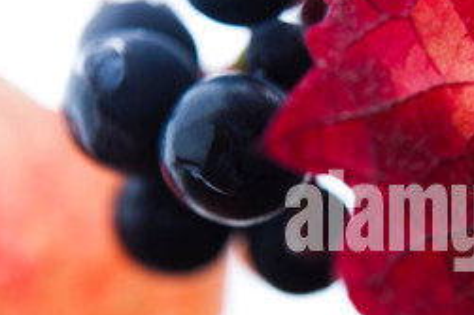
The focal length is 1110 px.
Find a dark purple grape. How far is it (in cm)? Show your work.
Pixel: (225, 149)
Endpoints: (216, 78), (237, 225)
Size in pixels = sqrt((237 - 216)^2 + (225 - 78)^2) = 148 px
Actual size: about 1.4 cm
Depth = focal length * actual size / size in pixels = 1110 * 1.4 / 148 = 10.5 cm
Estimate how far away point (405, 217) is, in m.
0.090
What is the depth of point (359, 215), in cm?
9.0
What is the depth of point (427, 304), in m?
0.095
